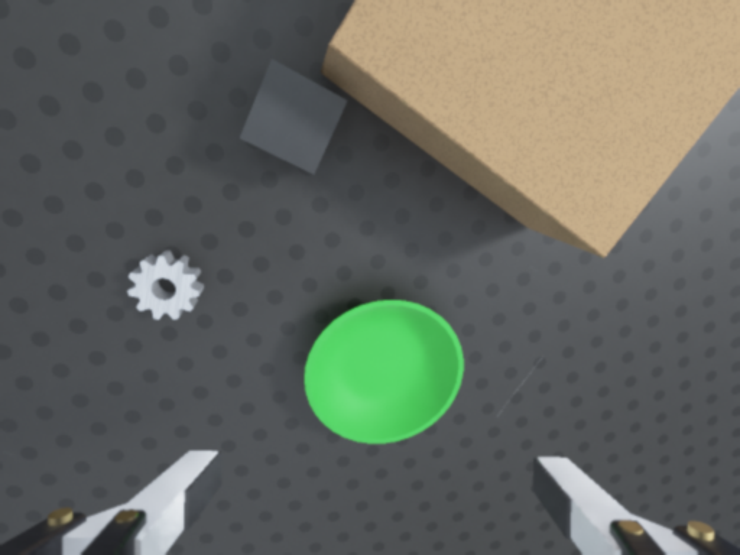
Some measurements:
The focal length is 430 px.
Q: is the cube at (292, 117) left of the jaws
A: Yes
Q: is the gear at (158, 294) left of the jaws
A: Yes
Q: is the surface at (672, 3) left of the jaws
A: No
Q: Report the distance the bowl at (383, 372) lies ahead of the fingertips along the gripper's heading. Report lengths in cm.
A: The bowl at (383, 372) is 15.7 centimeters ahead.
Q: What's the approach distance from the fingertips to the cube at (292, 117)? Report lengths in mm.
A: 69 millimeters along the approach axis.
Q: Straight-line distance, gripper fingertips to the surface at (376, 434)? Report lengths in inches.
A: Close to 6.2 inches.
